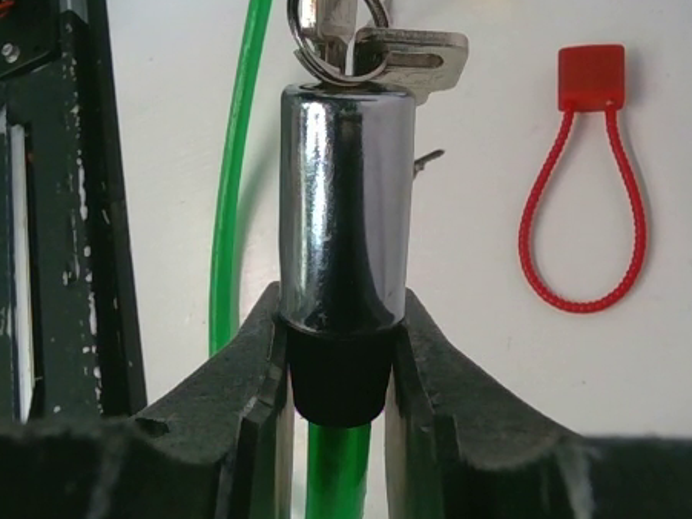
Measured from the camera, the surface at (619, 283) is thirty-two centimetres away.
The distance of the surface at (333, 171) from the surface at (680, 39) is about thirty-two centimetres.
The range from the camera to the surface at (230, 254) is forty centimetres.
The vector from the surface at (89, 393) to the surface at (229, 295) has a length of ten centimetres.
